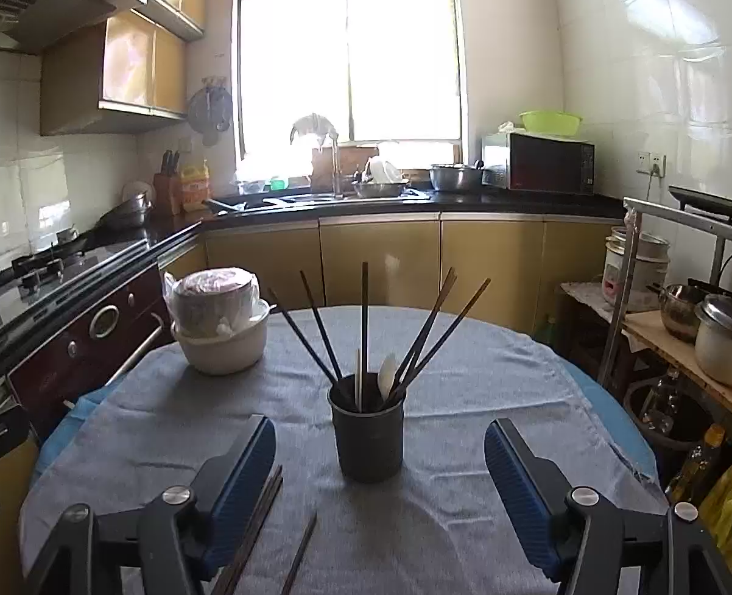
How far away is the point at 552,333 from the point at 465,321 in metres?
0.87

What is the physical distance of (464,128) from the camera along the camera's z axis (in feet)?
5.59

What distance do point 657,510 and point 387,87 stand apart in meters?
1.91

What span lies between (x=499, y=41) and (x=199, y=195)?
1705 millimetres

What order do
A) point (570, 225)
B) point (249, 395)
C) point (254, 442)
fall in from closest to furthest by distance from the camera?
point (254, 442) < point (249, 395) < point (570, 225)

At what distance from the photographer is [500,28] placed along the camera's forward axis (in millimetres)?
1493

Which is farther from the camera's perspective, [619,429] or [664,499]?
[619,429]

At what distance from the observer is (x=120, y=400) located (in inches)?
20.44

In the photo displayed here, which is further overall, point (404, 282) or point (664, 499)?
point (404, 282)

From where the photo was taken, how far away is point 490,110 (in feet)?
5.45

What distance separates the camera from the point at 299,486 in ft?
1.23

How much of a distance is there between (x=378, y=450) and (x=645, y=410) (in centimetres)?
81.0

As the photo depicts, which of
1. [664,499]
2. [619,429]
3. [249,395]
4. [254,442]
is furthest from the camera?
[249,395]

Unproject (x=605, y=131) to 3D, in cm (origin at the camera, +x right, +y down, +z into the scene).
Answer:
(108.4, -78.5, 133.6)

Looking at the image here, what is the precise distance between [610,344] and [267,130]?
1729 mm

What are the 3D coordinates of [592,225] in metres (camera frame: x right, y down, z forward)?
(0.907, -0.306, 1.294)

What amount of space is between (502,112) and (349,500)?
1895 mm

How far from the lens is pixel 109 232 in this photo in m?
1.28

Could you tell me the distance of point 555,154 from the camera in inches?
53.66

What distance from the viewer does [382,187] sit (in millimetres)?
1449

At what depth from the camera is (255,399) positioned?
1.757 ft

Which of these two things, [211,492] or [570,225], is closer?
[211,492]

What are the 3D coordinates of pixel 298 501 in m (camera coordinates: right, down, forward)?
(-0.074, 0.217, 0.354)
